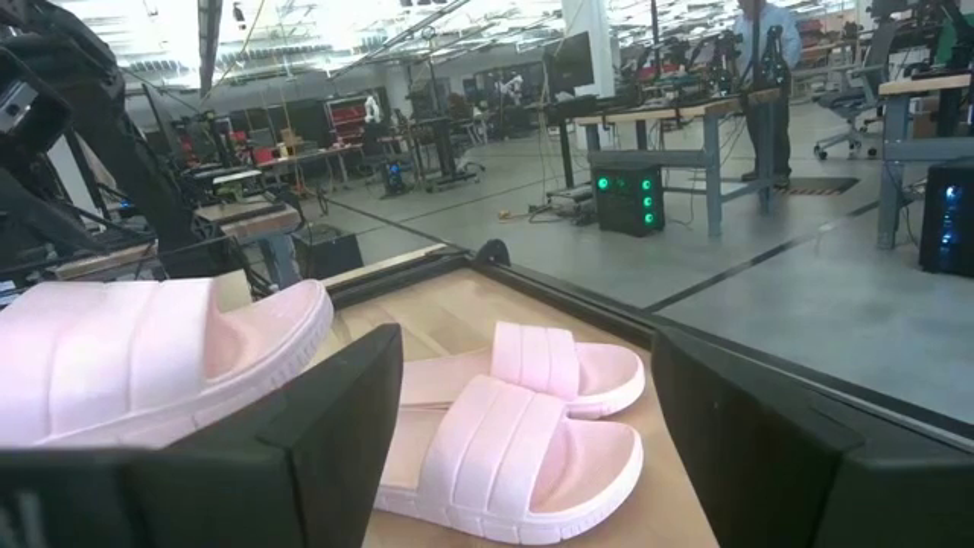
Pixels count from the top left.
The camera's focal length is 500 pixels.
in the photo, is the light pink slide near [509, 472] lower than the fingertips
Yes
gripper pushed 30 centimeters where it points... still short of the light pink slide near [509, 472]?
No
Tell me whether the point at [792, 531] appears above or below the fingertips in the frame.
Below
